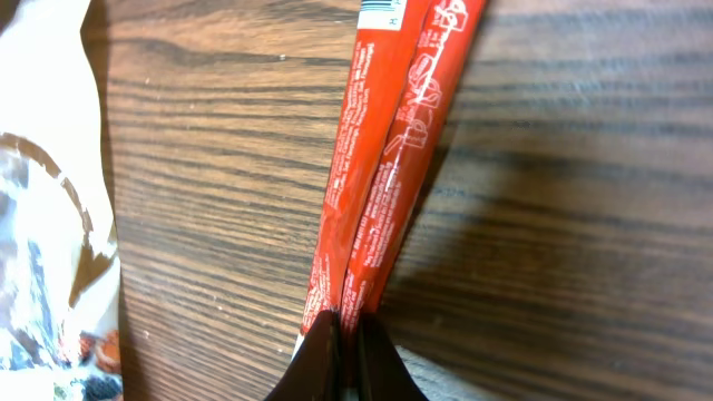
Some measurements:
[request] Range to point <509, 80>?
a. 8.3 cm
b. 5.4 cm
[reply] a
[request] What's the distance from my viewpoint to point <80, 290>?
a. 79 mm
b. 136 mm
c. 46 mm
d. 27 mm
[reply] b
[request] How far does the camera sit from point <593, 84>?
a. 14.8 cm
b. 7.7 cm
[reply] b
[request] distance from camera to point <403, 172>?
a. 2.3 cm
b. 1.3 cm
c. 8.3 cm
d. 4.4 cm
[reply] c
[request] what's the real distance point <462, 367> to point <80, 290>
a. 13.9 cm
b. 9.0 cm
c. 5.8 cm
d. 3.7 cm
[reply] a
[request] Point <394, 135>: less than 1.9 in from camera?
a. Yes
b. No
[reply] b
